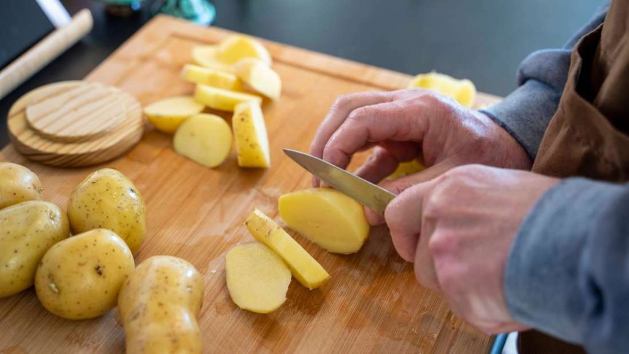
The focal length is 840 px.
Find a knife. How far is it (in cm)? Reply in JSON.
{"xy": [344, 181], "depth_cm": 57.2}
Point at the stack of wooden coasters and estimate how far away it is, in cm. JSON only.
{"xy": [75, 123], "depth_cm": 65.9}
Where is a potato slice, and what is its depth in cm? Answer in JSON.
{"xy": [325, 219], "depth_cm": 58.3}
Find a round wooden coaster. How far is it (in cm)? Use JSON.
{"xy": [74, 149], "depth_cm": 64.1}
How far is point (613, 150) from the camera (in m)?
0.441
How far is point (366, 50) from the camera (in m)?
0.815
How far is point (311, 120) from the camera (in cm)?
69.9
